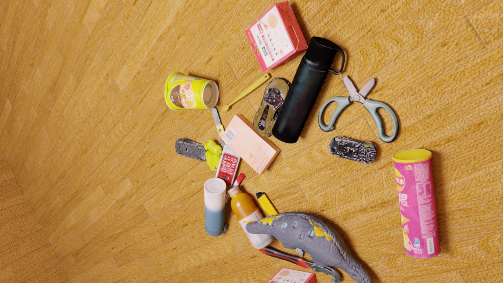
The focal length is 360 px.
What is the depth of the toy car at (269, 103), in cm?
89.8
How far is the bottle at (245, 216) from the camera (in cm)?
104.1
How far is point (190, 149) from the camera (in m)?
1.12
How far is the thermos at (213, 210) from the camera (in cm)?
110.2
